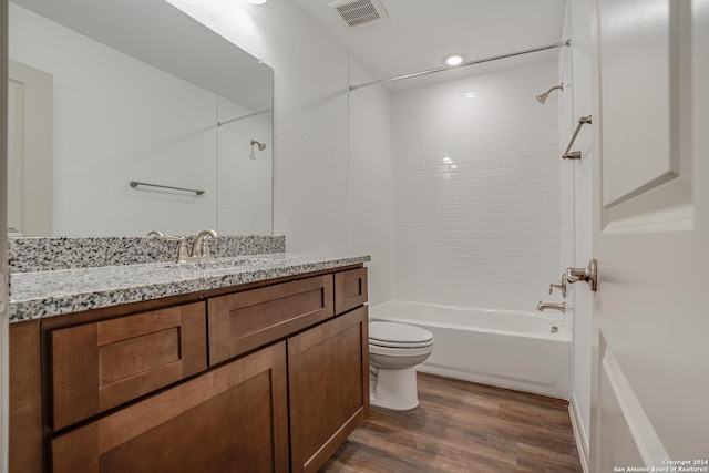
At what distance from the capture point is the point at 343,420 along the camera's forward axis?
1493 mm

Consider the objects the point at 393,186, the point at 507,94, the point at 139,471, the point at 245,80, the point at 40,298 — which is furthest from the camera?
the point at 393,186

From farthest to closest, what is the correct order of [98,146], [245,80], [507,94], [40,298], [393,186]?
[393,186], [507,94], [245,80], [98,146], [40,298]

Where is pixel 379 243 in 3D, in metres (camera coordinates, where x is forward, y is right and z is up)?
(3.22, 0.23, -0.06)

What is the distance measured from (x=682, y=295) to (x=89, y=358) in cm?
85

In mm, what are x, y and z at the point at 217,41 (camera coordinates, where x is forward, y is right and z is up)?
(1627, -643, 917)

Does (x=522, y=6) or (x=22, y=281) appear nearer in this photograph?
(x=22, y=281)

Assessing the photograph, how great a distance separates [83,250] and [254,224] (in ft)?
2.57

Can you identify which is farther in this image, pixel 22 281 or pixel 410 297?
pixel 410 297

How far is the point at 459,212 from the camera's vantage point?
3152mm

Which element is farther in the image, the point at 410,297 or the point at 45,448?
the point at 410,297

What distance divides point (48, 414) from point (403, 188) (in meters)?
3.09

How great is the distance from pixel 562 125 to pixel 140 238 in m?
2.75

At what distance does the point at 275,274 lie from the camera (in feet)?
3.60

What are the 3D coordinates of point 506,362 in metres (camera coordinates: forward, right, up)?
(2.25, 0.99, -0.82)

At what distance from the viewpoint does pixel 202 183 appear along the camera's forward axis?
1573mm

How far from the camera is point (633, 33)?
40cm

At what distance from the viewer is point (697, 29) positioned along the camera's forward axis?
0.87ft

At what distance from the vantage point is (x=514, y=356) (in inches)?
87.8

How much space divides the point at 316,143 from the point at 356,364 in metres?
1.43

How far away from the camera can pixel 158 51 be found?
138cm

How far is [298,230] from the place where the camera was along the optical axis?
6.98 ft

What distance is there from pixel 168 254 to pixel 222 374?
67cm
